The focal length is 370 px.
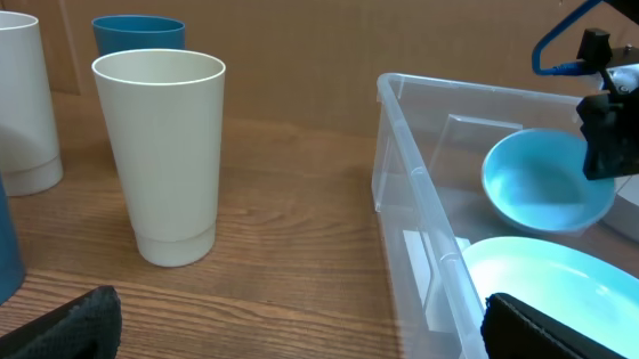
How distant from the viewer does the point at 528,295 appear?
0.318 meters

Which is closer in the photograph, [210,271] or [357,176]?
[210,271]

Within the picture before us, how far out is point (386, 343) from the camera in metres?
0.283

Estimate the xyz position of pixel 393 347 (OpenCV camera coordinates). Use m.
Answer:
(0.055, 0.126, 0.281)

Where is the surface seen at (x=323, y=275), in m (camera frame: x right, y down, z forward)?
(0.003, 0.086, 0.335)

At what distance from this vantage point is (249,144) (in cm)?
53.5

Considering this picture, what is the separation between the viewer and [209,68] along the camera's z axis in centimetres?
28.5

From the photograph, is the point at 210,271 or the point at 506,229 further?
the point at 506,229

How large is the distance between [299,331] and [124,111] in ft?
0.655

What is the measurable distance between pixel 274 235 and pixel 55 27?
0.509 m

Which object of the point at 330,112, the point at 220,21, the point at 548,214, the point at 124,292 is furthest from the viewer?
the point at 330,112

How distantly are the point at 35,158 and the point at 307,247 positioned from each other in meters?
0.289

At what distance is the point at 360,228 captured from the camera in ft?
1.316

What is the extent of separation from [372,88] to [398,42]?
76 mm

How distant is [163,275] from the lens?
30.9cm

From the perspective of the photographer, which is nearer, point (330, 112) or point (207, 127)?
point (207, 127)

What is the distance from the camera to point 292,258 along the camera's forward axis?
0.348 m

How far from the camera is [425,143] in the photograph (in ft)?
1.527

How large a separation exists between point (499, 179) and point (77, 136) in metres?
0.539

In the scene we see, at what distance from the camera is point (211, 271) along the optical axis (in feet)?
1.052

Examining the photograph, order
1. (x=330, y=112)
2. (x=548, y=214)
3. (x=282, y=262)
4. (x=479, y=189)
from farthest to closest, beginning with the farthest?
(x=330, y=112), (x=479, y=189), (x=548, y=214), (x=282, y=262)

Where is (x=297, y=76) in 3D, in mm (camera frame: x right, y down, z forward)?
(-35, -160, 577)
